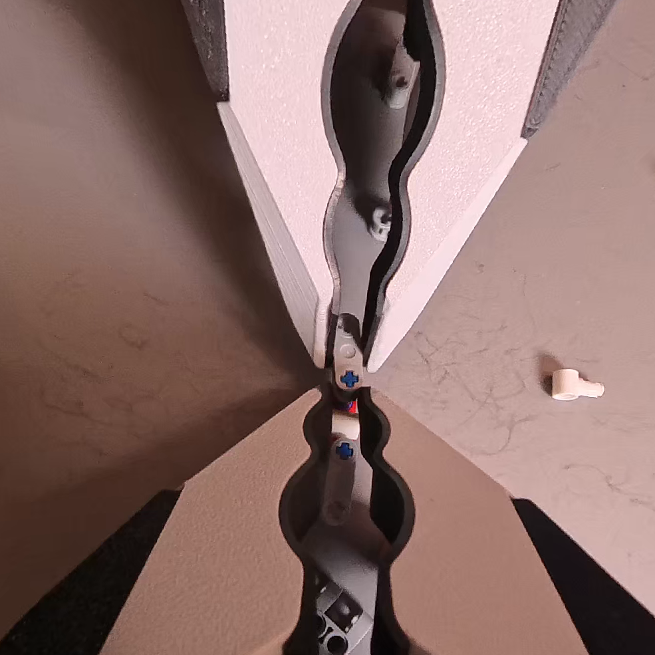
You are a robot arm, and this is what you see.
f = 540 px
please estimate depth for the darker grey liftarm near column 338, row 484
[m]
About 0.151 meters.

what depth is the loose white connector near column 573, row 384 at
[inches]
About 6.4 inches.

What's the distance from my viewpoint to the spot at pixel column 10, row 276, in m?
About 0.168 meters.

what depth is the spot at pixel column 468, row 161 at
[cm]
About 12.2 centimeters.

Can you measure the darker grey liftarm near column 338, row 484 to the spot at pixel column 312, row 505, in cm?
About 5.2 centimeters.

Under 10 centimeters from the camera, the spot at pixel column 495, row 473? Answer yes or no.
No.

